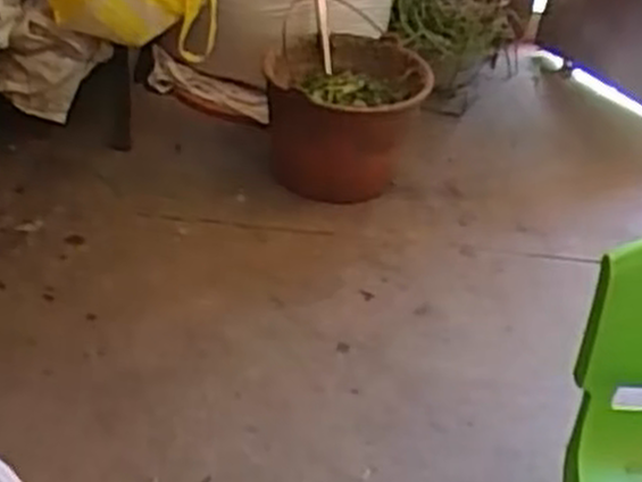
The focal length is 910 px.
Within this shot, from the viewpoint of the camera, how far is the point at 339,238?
5.603 ft

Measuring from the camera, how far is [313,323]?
1512 mm

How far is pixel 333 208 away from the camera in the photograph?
1.75 m

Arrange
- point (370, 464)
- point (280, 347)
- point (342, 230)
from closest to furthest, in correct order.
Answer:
1. point (370, 464)
2. point (280, 347)
3. point (342, 230)

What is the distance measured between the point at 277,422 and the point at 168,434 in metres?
0.16

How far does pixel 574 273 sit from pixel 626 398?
2.389ft

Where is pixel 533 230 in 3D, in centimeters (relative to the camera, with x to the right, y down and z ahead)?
(41.0, -2.2, 181.4)

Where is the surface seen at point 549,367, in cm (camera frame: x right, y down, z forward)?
(36.0, 20.1, 149.0)

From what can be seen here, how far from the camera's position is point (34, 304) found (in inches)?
59.39

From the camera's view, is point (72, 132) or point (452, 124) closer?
point (72, 132)

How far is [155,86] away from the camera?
210.6cm

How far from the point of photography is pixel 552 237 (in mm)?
1796

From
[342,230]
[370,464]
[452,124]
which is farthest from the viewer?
[452,124]

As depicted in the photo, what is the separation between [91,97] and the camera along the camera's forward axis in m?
1.76

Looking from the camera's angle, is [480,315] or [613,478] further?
[480,315]

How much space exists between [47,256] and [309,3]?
77.8 cm

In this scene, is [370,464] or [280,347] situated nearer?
[370,464]

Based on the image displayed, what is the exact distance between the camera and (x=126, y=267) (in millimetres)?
1544

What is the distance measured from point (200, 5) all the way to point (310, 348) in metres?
0.65

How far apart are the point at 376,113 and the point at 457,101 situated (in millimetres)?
579

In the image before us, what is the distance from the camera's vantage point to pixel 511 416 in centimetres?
138.8

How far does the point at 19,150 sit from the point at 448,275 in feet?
2.98

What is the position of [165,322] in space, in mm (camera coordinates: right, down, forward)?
(-243, 127, 1407)
